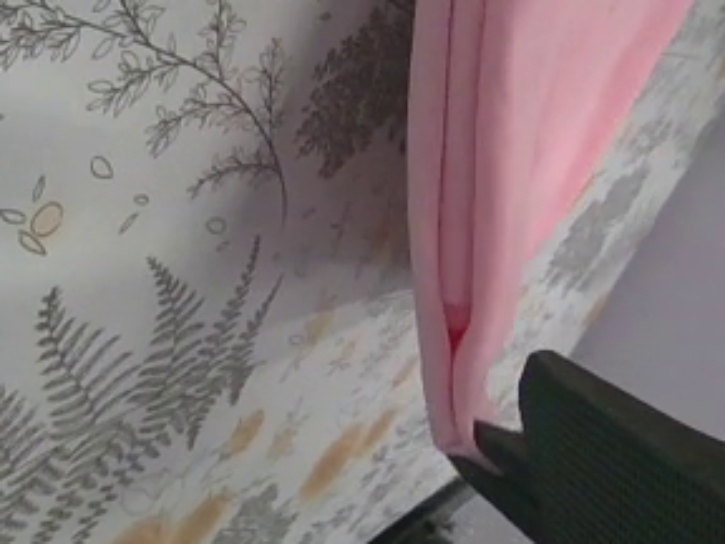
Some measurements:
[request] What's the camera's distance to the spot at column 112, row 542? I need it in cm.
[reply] 28.1 centimetres.
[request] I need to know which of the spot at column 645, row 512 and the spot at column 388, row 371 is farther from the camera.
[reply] The spot at column 388, row 371.
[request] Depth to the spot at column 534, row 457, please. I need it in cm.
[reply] 14.4 centimetres.
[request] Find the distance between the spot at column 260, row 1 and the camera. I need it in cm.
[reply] 19.3 centimetres.
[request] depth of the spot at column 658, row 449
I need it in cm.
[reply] 10.4 centimetres.
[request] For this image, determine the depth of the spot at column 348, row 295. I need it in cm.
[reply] 33.0 centimetres.
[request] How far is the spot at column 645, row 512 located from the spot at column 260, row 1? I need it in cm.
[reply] 12.7 centimetres.
